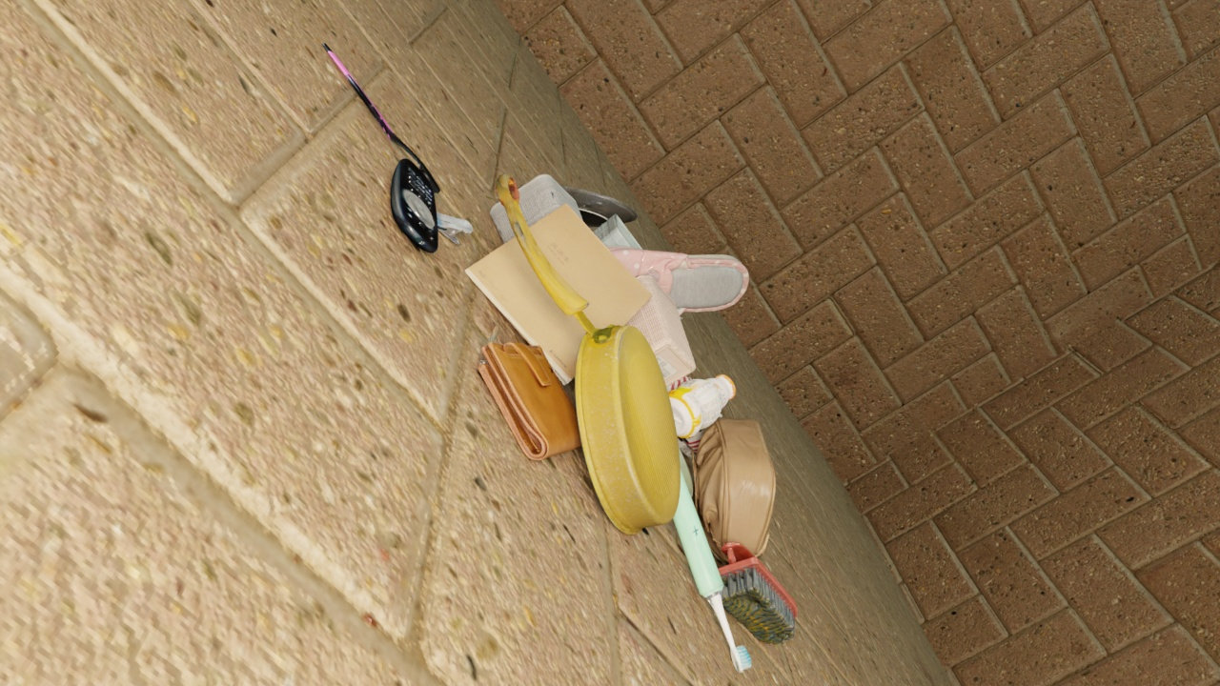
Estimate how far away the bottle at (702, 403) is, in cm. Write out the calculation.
Edges: (673, 420), (734, 384)
Actual span across the view ≈ 8.9 cm
Apparent span = √((734 - 673)² + (420 - 384)²) = 71 px
Focal length ≈ 870 px
Depth = focal length · actual span / apparent span = 870 · 8.9 / 71 = 109.1 cm
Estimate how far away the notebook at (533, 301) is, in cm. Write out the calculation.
Edges: (471, 265), (574, 377)
Actual span across the view ≈ 16.3 cm
Apparent span = √((574 - 471)² + (377 - 265)²) = 152 px
Depth = focal length · actual span / apparent span = 870 · 16.3 / 152 = 93.3 cm
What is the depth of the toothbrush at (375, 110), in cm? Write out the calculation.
Edges: (322, 45), (438, 190)
Actual span across the view ≈ 18.7 cm
Apparent span = √((438 - 322)² + (190 - 45)²) = 186 px
Depth = focal length · actual span / apparent span = 870 · 18.7 / 186 = 87.5 cm
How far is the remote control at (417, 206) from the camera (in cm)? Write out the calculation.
Edges: (414, 162), (415, 247)
Actual span across the view ≈ 7.6 cm
Apparent span = √((415 - 414)² + (247 - 162)²) = 85 px
Depth = focal length · actual span / apparent span = 870 · 7.6 / 85 = 77.8 cm
